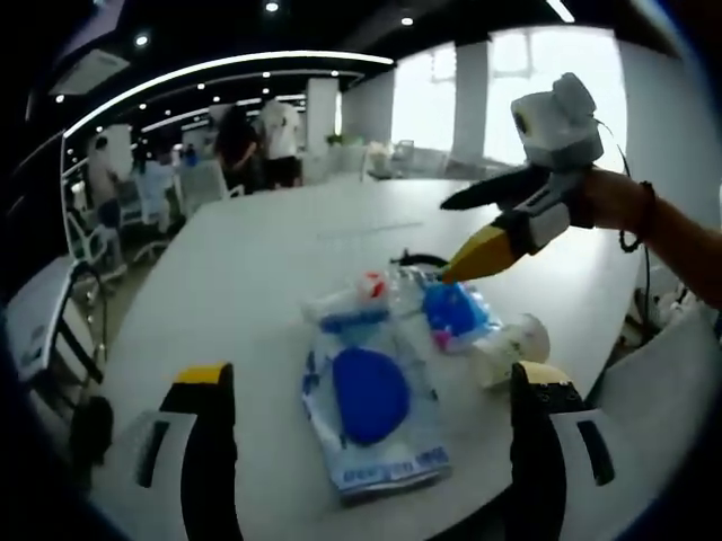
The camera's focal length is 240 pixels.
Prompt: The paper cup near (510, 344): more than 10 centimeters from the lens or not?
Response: Yes.

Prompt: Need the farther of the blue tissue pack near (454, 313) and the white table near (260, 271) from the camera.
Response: The white table.

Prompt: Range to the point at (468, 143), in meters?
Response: 2.539 meters.

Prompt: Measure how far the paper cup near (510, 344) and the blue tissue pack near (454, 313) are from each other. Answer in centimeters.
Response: 10.1 centimeters.

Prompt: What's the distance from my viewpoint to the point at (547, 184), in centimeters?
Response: 13.1 centimeters.

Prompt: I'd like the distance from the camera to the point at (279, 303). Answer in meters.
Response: 0.338 meters.

